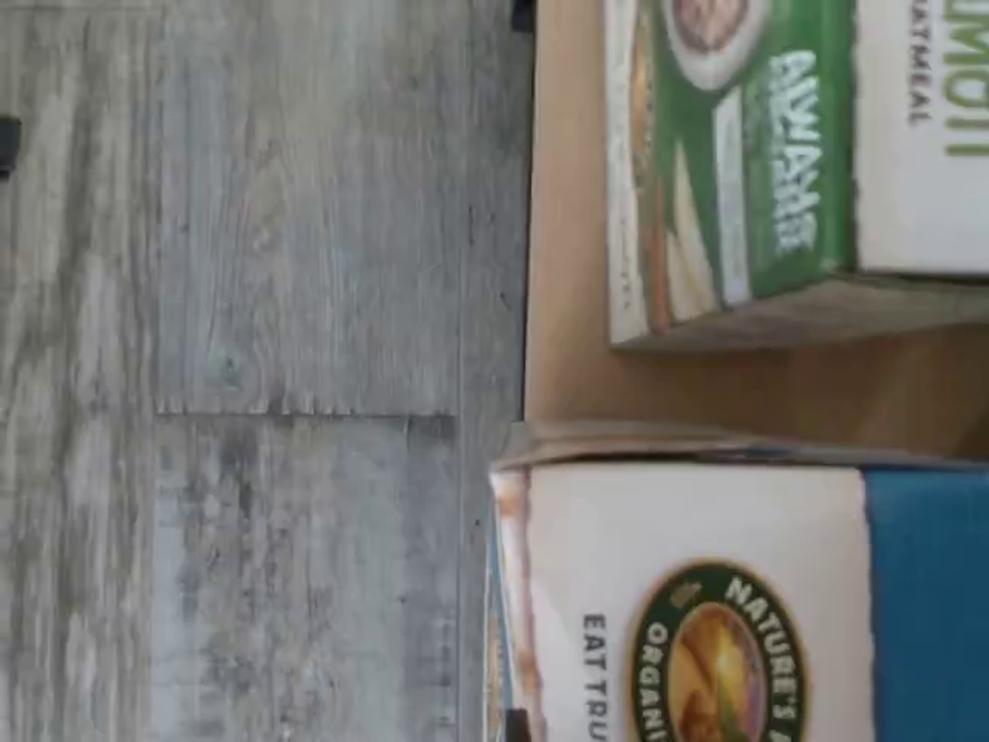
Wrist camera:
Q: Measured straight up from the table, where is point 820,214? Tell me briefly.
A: Measured up from the table, point 820,214 is at 20.0 centimetres.
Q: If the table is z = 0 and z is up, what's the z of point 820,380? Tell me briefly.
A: Point 820,380 is 0.0 centimetres above the table.
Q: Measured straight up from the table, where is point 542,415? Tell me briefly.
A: Measured up from the table, point 542,415 is at 0.0 centimetres.
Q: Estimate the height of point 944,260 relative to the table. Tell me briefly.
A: Measured up from the table, point 944,260 is at 20.2 centimetres.
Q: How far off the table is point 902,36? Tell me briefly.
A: Point 902,36 is 20.3 centimetres above the table.
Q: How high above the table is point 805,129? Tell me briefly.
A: Measured up from the table, point 805,129 is at 19.7 centimetres.
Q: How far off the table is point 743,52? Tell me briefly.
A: Relative to the table, the height of point 743,52 is 17.3 centimetres.
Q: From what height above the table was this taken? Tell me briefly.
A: The camera is 33.0 centimetres above the table.
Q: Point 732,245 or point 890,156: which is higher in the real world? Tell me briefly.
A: The one that's higher is point 890,156.
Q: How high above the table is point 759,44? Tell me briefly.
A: Point 759,44 is 18.1 centimetres above the table.
